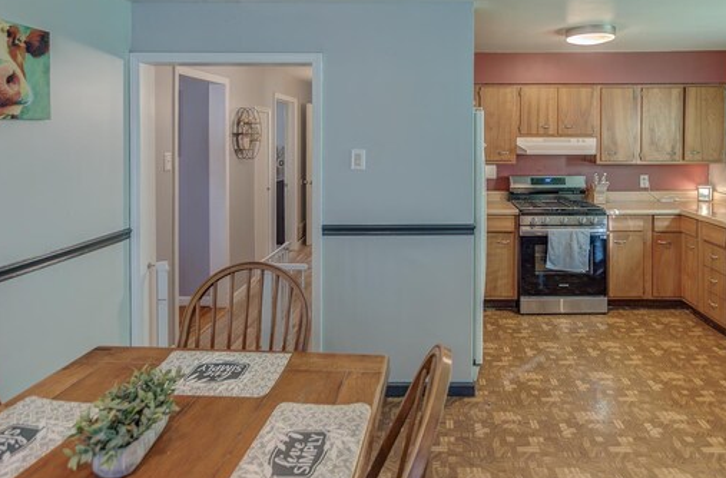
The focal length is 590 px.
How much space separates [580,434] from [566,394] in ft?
1.55

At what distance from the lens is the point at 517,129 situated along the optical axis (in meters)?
5.01

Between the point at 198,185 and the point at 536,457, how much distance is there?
11.8 ft

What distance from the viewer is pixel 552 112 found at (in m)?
4.96

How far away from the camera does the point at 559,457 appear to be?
2551 millimetres

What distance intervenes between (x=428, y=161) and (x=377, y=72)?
0.55 meters

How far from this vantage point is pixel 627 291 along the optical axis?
4783mm

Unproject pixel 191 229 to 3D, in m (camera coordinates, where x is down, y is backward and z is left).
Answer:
(-0.08, -5.15, 1.46)

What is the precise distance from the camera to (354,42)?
3.16 m

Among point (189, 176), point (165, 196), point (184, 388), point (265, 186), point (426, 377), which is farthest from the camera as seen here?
point (265, 186)

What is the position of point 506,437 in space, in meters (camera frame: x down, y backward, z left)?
(0.93, -2.75, -0.67)

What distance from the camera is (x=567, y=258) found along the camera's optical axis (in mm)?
4635

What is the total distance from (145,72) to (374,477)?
2633 mm

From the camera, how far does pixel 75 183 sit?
2801 millimetres

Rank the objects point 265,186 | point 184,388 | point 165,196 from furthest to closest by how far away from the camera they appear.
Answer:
point 265,186, point 165,196, point 184,388

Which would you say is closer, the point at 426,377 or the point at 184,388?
the point at 426,377

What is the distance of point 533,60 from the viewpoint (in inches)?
194

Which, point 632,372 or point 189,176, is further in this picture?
point 189,176

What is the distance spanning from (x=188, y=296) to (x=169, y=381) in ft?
13.0

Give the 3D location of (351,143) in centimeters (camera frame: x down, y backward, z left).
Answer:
(-52, -322, 6)

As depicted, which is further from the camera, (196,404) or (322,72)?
(322,72)

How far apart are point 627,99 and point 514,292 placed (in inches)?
75.6

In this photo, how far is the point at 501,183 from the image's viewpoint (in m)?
5.34
